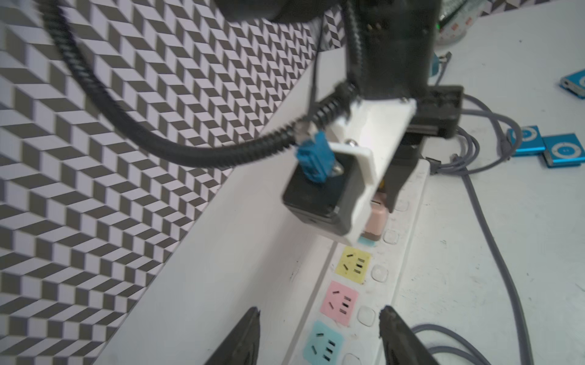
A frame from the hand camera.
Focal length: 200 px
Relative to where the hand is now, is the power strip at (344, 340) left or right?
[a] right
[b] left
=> a
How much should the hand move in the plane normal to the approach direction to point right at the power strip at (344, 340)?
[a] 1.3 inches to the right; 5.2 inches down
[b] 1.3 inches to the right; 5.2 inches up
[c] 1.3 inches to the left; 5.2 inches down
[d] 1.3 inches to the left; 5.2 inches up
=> a
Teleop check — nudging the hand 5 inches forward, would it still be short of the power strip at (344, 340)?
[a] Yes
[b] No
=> b
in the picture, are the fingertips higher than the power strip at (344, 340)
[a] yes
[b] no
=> a
